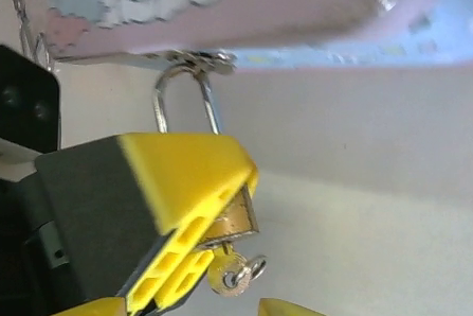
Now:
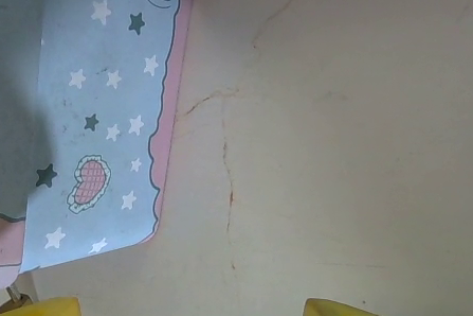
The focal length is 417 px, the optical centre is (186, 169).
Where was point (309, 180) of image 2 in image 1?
out of view
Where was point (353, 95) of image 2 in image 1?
out of view
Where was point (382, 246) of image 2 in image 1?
out of view
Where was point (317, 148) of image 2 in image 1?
out of view
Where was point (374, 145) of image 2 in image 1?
out of view
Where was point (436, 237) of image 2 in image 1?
out of view
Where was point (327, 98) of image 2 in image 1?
out of view
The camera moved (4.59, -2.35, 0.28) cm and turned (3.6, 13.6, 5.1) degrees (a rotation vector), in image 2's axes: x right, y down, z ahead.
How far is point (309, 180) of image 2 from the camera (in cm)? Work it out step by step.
Match in image 1: out of view, so can't triangulate
Depth by eye ≈ 12.3 cm
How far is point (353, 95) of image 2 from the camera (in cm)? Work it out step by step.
Match in image 1: out of view, so can't triangulate
Depth by eye ≈ 11.4 cm
